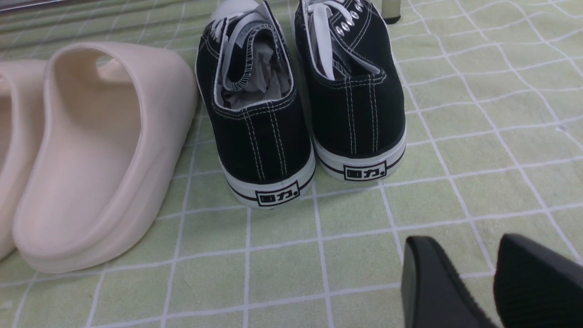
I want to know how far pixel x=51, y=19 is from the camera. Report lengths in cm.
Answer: 64.1 cm
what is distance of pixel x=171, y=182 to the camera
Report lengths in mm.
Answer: 337 mm
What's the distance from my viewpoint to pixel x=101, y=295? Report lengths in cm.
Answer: 26.9 cm
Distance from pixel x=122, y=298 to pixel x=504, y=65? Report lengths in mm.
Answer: 377 mm
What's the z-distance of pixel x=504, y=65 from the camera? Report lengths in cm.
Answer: 39.1 cm
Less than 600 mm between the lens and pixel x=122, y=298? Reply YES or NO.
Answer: YES
